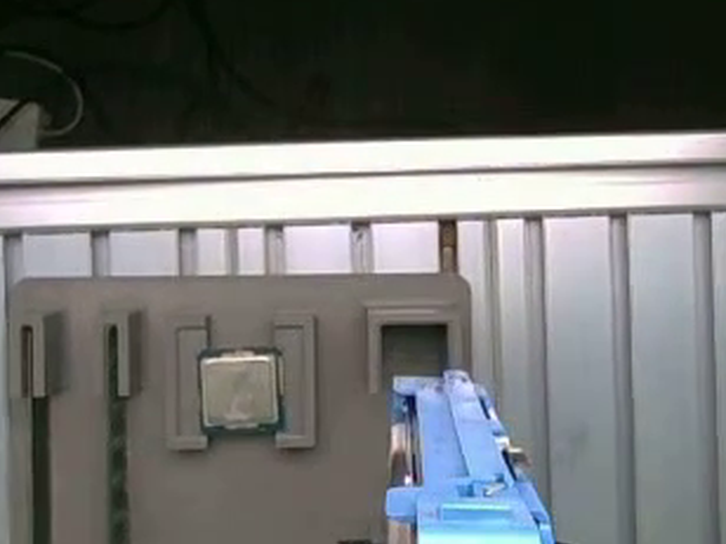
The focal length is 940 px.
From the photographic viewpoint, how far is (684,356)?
430mm

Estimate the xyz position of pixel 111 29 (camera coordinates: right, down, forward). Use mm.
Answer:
(-335, -326, 1245)

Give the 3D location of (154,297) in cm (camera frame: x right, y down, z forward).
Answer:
(-9.2, 1.1, 41.9)

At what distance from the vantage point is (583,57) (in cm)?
124.5

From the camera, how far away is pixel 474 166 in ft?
1.400

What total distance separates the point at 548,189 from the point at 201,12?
0.923 metres

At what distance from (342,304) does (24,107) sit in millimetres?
962

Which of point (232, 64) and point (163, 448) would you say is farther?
point (232, 64)

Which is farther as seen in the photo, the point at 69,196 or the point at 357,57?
the point at 357,57

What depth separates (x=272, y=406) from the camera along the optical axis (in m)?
0.412

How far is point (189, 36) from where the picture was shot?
1244 mm

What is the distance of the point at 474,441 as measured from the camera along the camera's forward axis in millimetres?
175

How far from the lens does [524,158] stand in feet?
1.399

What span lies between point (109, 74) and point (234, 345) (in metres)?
0.927

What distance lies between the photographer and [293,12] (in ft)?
4.071

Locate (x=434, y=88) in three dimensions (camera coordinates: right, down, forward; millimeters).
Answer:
(98, -249, 1245)

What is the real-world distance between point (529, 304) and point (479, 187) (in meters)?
0.059

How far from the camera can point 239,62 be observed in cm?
124.5

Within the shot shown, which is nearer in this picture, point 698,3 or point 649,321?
point 649,321

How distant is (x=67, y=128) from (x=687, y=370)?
3.330ft

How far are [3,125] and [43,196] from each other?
0.894 m
